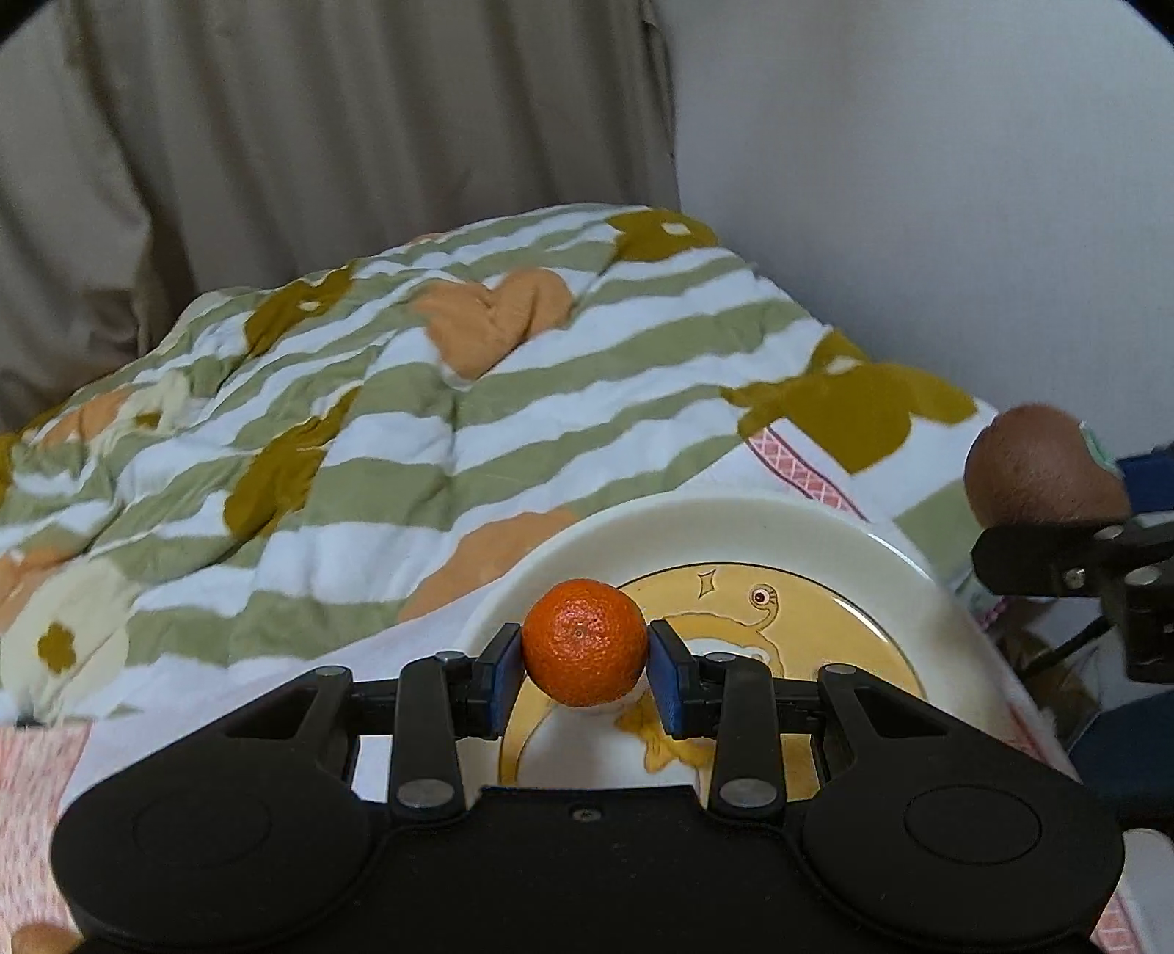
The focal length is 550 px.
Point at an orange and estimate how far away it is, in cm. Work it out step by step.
Location: (585, 641)
Edges: (584, 579), (584, 706)
Size in the image = 706 - 579 = 127 px
True size ≈ 3.3 cm
Distance from the camera = focal length × true size / size in the image = 550 × 3.3 / 127 = 14.3 cm
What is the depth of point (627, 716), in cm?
18.9
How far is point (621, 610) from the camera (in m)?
0.139
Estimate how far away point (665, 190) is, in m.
1.074
